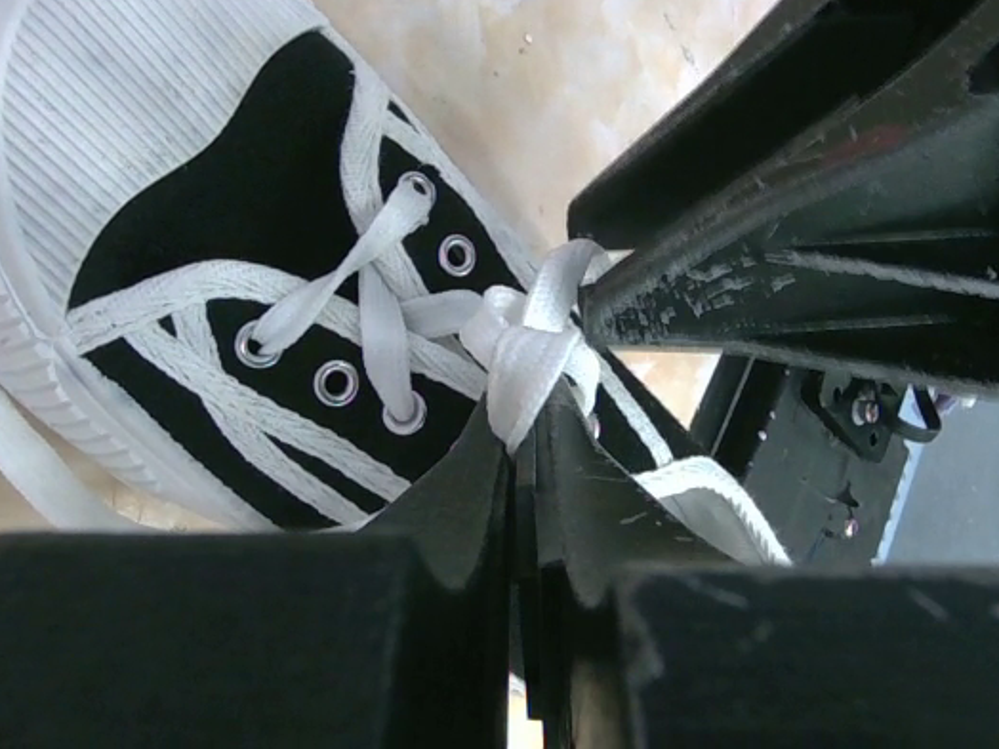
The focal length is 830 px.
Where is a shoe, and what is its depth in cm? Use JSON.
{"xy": [210, 252], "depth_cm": 14.8}
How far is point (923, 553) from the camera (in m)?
0.43
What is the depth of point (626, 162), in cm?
16.3
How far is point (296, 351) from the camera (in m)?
0.15
